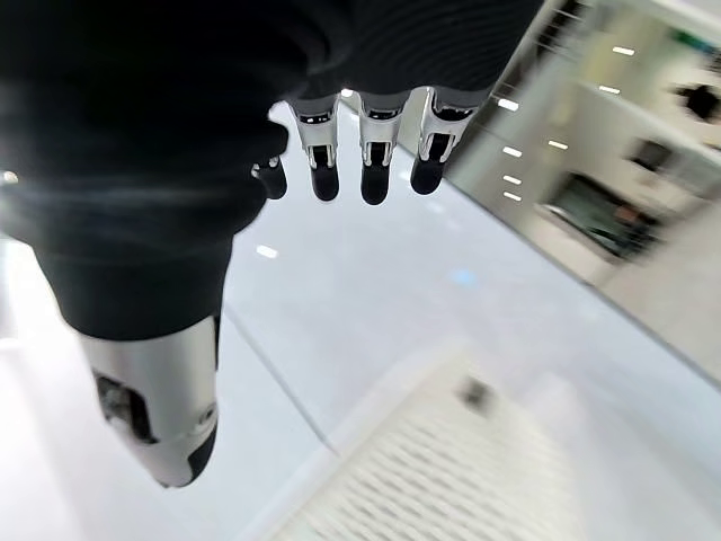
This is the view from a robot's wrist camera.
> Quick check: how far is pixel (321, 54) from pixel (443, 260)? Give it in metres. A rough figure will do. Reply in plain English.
The real-world distance between pixel (321, 54) and pixel (443, 260) is approximately 0.73 metres.
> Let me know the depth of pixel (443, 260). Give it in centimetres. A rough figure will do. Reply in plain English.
From the viewpoint of this photo, pixel (443, 260) is 76 centimetres away.
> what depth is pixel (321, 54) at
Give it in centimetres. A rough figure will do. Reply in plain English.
Along the camera's viewing axis, pixel (321, 54) is 6 centimetres out.
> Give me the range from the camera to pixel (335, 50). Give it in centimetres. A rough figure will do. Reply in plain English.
Pixel (335, 50) has a depth from the camera of 6 centimetres.
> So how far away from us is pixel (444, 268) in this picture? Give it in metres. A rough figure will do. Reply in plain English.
The range from the camera to pixel (444, 268) is 0.75 metres.
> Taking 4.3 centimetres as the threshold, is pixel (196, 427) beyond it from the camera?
Yes.
